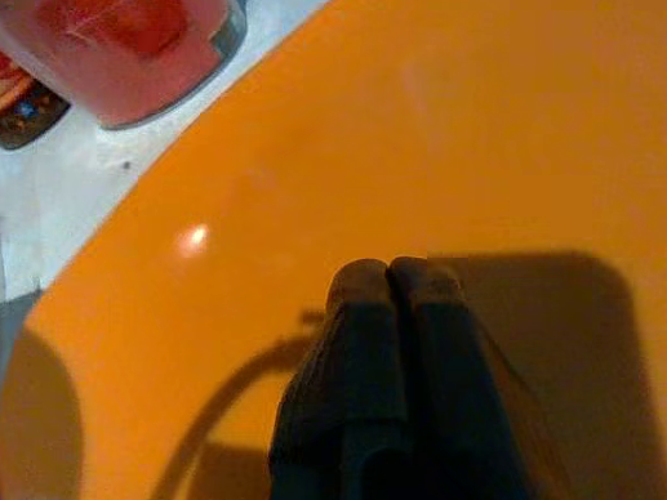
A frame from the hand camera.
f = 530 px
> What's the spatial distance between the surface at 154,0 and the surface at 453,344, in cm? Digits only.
24.0
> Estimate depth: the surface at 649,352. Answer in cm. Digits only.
8.9
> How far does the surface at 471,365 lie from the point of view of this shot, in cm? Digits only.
6.5
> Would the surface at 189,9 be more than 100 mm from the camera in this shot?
Yep
